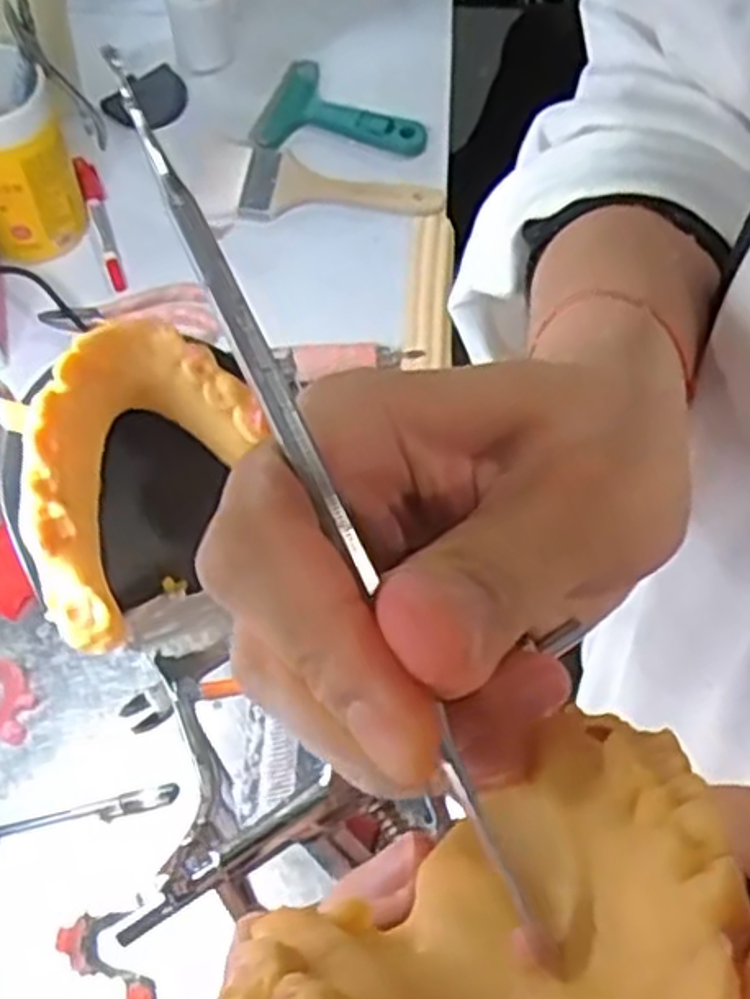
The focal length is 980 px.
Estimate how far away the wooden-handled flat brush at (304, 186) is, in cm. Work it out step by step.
Edge pixels: (242, 181), (444, 209)
True span across the view ≈ 16.6 cm
Span in pixels = √((444 − 242)² + (209 − 181)²) = 204 px
Distance = focal length × true span / span in pixels = 980 × 16.6 / 204 = 79.7 cm
